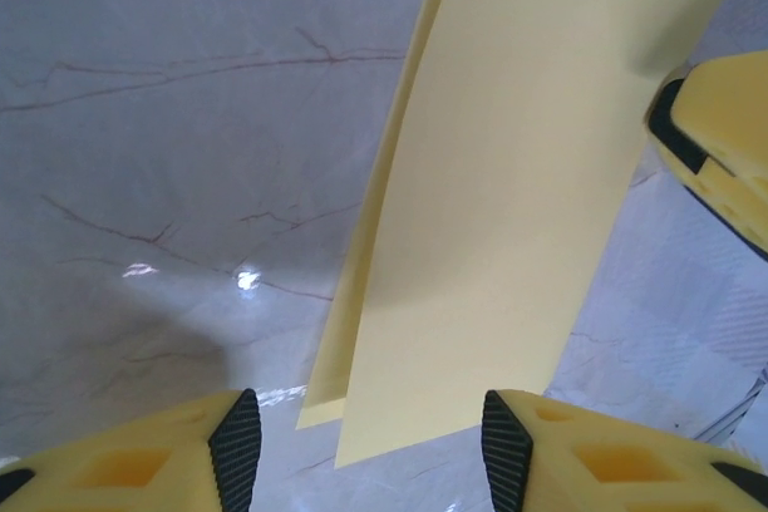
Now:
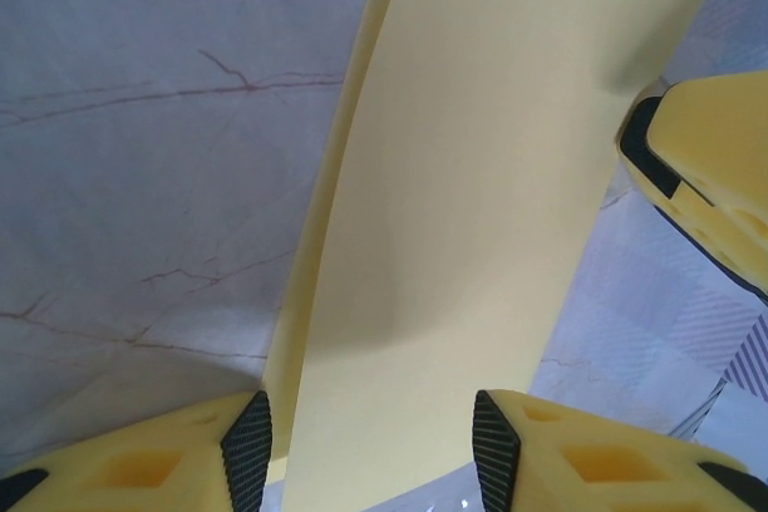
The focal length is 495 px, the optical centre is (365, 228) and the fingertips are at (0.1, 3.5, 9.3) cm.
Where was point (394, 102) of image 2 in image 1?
[447, 75]
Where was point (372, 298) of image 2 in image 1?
[421, 254]
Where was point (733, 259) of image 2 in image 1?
[758, 232]
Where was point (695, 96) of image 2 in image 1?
[714, 73]
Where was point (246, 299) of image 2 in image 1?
[319, 244]
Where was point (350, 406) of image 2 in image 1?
[399, 356]
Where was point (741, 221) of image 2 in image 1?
[759, 189]
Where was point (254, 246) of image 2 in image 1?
[327, 197]
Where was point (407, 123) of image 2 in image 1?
[456, 95]
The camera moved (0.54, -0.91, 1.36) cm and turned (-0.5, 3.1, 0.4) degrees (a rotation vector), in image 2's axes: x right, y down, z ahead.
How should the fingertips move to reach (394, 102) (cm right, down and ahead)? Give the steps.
In image 1: (447, 75)
Lens distortion: small
Corrected for the turn = (447, 75) rotated by (0.5, -3.1, -0.4) degrees = (419, 71)
Disparity in y = 71 − 102 = -31 px
Pixels from centre = 71 − 228 = -157 px
Depth = (focal length × move down − pixels from centre × move ahead) ÷ disparity = (495 × (-0.91) − (-157) × 1.36) ÷ (-31) = (-450.45 − (-213.52)) ÷ (-31) = -236.93 ÷ (-31) = 7.6 cm
Right of the camera = (x − centre x) × depth ÷ focal length = (394 − 365) × 7.6 ÷ 495 = 0.4 cm
Down from the camera = (y − centre y) × depth ÷ focal length = (102 − 228) × 7.6 ÷ 495 = -1.9 cm
From the fingertips = (right, down, depth) − fingertips = (0.4, -1.9, 7.6) − (0.1, 3.5, 9.3) = (0.3, -5.4, -1.7) cm
Would the fingertips close on that exact spot? no
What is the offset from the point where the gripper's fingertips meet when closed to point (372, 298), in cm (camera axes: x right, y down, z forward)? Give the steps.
In image 1: (421, 254)
Lens distortion: small
Corrected for the turn = (421, 254) rotated by (0.5, -3.1, -0.4) degrees = (394, 249)
Disparity in y = 249 − 298 = -49 px
Pixels from centre = 249 − 228 = 21 px
Depth = (focal length × move down − pixels from centre × move ahead) ÷ disparity = (495 × (-0.91) − 21 × 1.36) ÷ (-49) = (-450.45 − 28.56) ÷ (-49) = -479.01 ÷ (-49) = 9.8 cm
Right of the camera = (x − centre x) × depth ÷ focal length = (372 − 365) × 9.8 ÷ 495 = 0.1 cm
Down from the camera = (y − centre y) × depth ÷ focal length = (298 − 228) × 9.8 ÷ 495 = 1.4 cm
From the fingertips = (right, down, depth) − fingertips = (0.1, 1.4, 9.8) − (0.1, 3.5, 9.3) = (0.0, -2.1, 0.5) cm
Would the fingertips close on that exact spot? maybe
